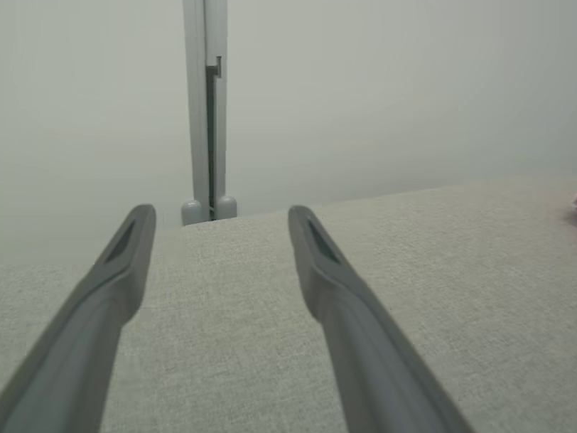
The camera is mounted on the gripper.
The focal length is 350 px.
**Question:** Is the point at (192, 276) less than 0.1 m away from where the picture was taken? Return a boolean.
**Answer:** false

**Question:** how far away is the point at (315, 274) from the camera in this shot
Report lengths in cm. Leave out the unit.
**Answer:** 8.5

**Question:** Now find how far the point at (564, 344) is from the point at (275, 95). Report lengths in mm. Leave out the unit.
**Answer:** 505

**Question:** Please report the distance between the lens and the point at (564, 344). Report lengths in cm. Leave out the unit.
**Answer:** 25.1

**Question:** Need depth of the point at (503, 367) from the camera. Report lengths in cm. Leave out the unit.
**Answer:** 23.1

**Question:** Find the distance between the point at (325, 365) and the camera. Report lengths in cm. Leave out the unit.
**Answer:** 21.8

